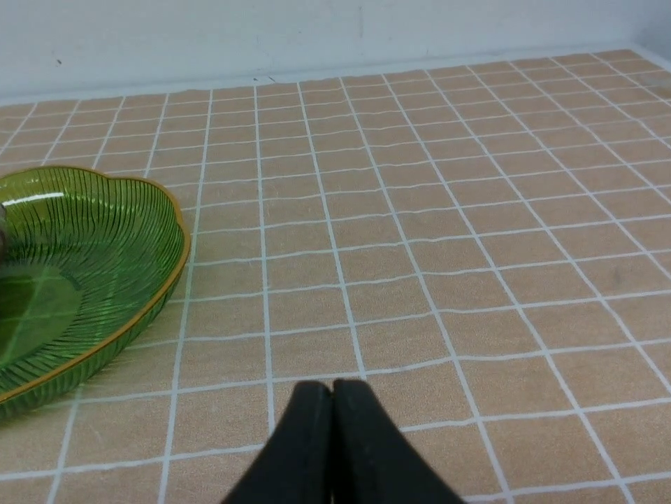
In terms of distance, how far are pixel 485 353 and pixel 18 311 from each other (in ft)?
0.898

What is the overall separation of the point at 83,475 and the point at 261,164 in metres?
0.319

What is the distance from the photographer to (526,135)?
564 millimetres

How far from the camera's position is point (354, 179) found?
0.511m

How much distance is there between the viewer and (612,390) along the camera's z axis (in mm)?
313

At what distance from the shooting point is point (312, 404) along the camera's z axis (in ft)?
0.337

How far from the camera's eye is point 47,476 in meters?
0.277

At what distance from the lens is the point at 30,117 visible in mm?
651

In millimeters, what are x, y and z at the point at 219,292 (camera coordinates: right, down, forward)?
(-71, 25, 387)

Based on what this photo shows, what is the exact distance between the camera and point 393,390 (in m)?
0.317

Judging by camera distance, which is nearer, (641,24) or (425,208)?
(425,208)

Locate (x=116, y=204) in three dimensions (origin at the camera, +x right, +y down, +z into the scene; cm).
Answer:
(-14.9, -3.2, 42.6)

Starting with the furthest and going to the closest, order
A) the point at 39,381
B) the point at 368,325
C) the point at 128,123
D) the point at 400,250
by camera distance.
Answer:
the point at 128,123 → the point at 400,250 → the point at 368,325 → the point at 39,381

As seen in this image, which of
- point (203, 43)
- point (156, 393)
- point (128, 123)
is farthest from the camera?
point (203, 43)

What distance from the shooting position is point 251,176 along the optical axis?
1.714 ft

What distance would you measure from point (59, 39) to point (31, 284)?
0.386 meters

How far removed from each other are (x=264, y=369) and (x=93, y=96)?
485 mm

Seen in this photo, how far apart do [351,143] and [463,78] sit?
20.0 cm

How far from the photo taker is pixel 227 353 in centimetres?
34.2

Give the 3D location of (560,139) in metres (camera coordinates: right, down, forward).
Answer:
(0.191, -0.096, 0.553)

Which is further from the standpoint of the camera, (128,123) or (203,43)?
(203,43)

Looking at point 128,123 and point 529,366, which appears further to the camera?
point 128,123

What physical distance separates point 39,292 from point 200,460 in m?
0.179
